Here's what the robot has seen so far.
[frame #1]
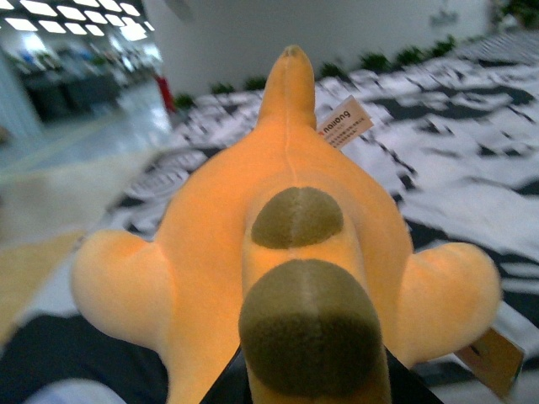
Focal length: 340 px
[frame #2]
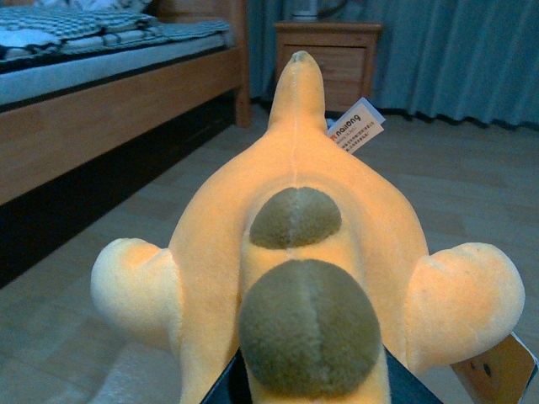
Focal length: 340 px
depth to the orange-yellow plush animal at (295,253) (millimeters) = 70
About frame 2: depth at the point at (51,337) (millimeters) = 685
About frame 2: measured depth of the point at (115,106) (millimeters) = 927
